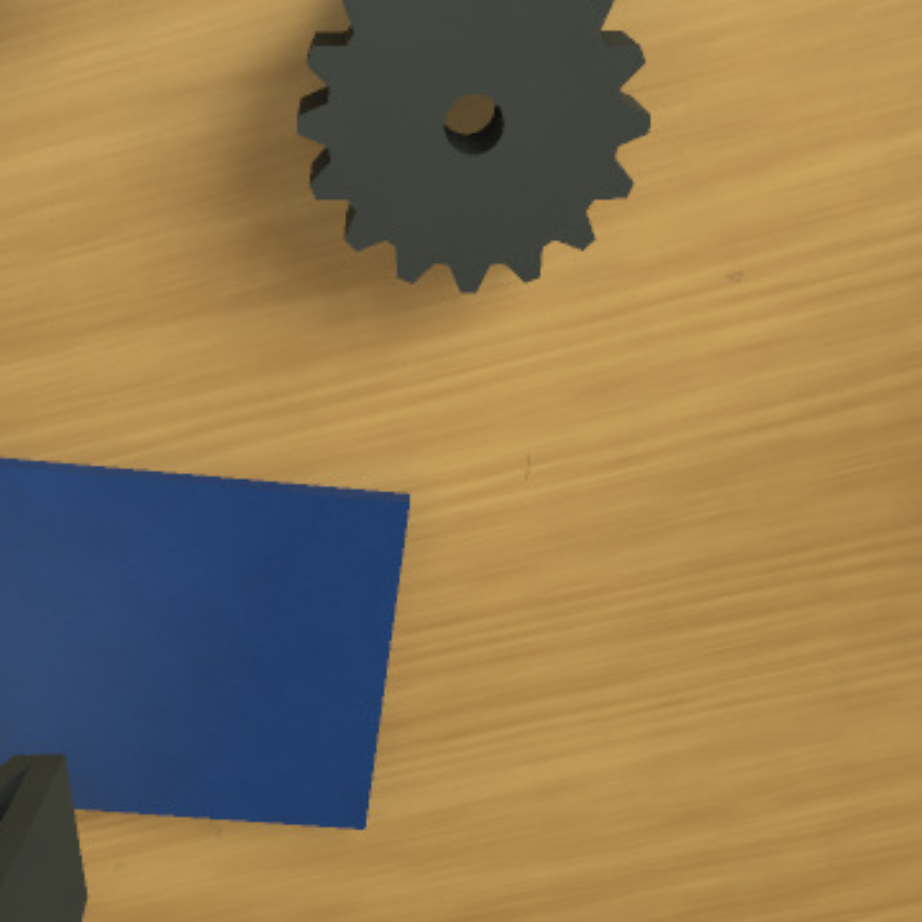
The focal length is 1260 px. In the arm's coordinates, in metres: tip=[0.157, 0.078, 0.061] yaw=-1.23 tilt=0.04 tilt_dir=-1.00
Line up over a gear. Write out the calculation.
Gear: pixel (490, 167)
Where the gripper would land: (457, 265)
Gap right in the picture ≈ 0.003 m
Gap up in the picture ≈ 0.021 m
Picture right, in the arm's axes = (cos(yaw), sin(yaw)) = (cos(-1.23), sin(-1.23)) = (0.334, -0.942)
Picture up, in the arm's axes = (-sin(yaw), cos(yaw)) = (0.942, 0.334)
Move = gap right × picture right + gap up × picture up = 0.003 × (0.334, -0.942) + 0.021 × (0.942, 0.334) = (0.021, 0.004) m
Target = tip + move = (0.157, 0.078) + (0.021, 0.004) = (0.178, 0.082) m
Length of the move = √(0.021² + 0.004²) = 0.021 m
Lined up already (within 0.02 m)? 0.021 ≥ 0.02, so no
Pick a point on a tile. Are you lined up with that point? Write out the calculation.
Tile: pixel (185, 636)
Where the gripper would land: (457, 265)
Gap right in the picture ≈ -0.054 m
Gap up in the picture ≈ -0.076 m
Picture right, in the arm's axes = (cos(yaw), sin(yaw)) = (cos(-1.23), sin(-1.23)) = (0.334, -0.942)
Picture up, in the arm's axes = (-sin(yaw), cos(yaw)) = (0.942, 0.334)
Move = gap right × picture right + gap up × picture up = -0.054 × (0.334, -0.942) + (-0.076) × (0.942, 0.334) = (-0.090, 0.025) m
Target = tip + move = (0.157, 0.078) + (-0.090, 0.025) = (0.067, 0.103) m
Length of the move = √((-0.090)² + 0.025²) = 0.093 m
Lined up (within 0.02 m)? 0.093 ≥ 0.02, so no
